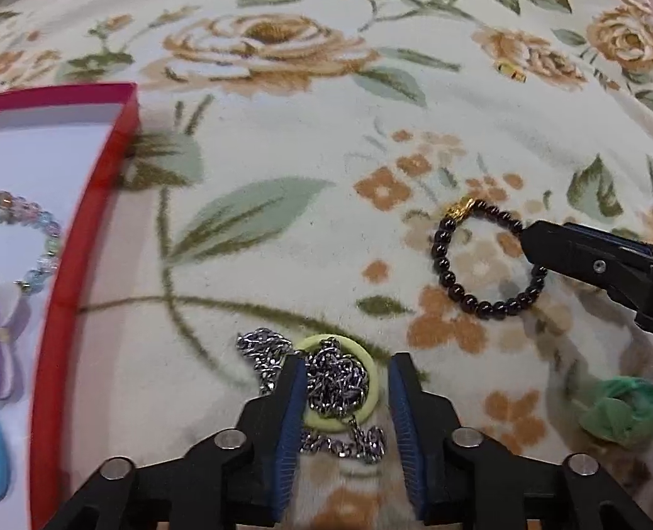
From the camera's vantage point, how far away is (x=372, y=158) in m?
0.199

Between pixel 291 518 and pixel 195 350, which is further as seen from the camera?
pixel 195 350

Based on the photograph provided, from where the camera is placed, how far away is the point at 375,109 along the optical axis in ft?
0.716

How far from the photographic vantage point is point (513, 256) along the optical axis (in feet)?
0.600

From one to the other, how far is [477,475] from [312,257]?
117mm

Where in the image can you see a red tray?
(86, 214)

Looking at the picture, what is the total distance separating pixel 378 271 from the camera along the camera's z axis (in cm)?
16.8

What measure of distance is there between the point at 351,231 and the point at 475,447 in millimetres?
119

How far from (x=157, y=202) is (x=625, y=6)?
2.234 feet

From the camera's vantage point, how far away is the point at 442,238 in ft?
0.592

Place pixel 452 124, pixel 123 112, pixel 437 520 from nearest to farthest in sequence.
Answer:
pixel 437 520 < pixel 123 112 < pixel 452 124

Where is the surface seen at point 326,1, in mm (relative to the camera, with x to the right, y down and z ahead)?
(-3, -237, 291)

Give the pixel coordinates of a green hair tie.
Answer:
(621,400)

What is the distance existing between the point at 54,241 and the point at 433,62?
0.276 m

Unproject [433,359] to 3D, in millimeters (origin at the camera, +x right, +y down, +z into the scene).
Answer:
(43, 38, 149)

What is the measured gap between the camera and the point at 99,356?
13.0cm

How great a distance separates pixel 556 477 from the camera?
63 millimetres

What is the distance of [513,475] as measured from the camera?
62 millimetres

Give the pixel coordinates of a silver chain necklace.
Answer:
[334,384]

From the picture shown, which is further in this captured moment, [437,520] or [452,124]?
[452,124]
